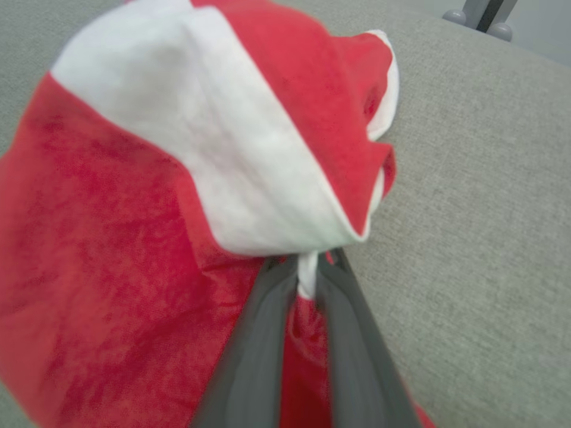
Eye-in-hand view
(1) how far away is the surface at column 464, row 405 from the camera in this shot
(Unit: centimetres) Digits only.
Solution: 10.3
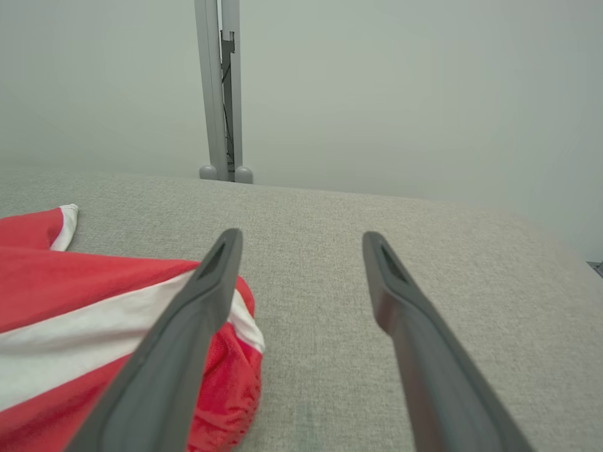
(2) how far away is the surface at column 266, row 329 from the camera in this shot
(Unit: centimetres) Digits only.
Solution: 20.5
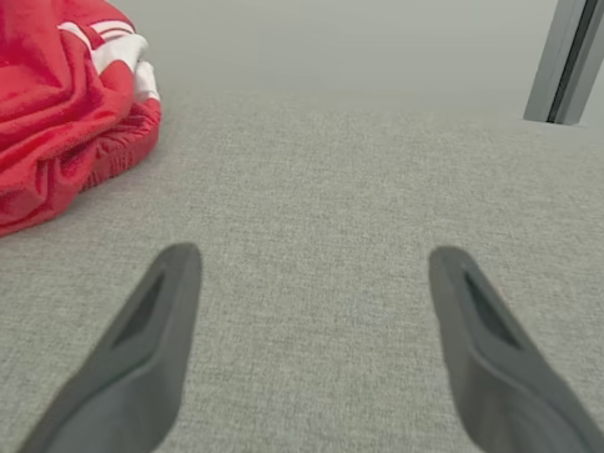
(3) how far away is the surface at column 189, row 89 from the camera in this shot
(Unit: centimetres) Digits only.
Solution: 42.7
